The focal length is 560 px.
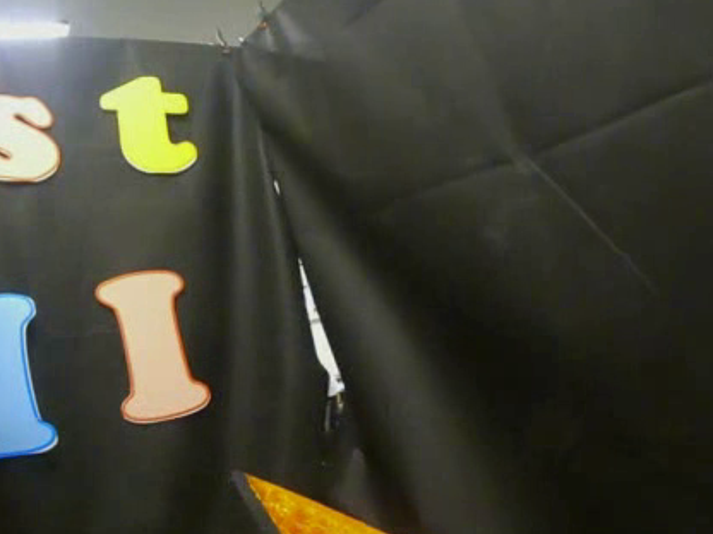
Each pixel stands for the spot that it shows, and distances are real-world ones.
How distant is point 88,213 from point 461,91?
0.69 metres

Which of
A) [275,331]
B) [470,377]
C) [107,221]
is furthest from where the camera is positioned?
[275,331]

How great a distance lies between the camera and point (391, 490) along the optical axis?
0.90 metres

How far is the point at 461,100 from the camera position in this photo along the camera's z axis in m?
0.79

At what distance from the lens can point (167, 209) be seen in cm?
99.9

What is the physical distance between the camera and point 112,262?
896 mm

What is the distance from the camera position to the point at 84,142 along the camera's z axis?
93.3cm

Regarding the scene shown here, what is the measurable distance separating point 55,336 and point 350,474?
0.63 meters

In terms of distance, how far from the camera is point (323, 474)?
103.8cm

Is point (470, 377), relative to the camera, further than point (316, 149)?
No

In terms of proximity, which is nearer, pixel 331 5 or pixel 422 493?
pixel 422 493

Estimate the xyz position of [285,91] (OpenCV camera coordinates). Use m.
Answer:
(-0.125, -0.405, 1.082)

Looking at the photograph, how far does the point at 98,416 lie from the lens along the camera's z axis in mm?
814

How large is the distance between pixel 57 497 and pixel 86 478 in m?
0.06

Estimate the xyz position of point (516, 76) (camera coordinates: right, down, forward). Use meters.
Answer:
(0.251, -0.282, 0.715)

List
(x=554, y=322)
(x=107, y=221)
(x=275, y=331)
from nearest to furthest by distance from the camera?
(x=554, y=322), (x=107, y=221), (x=275, y=331)

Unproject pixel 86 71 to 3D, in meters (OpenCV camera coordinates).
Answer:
(-0.538, -0.484, 0.994)

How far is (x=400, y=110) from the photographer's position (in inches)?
34.38

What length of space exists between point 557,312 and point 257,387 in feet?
1.91

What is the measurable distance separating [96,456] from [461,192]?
750 millimetres

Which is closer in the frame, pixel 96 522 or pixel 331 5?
pixel 96 522

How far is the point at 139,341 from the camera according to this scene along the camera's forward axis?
2.922ft

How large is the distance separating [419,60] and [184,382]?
736 mm
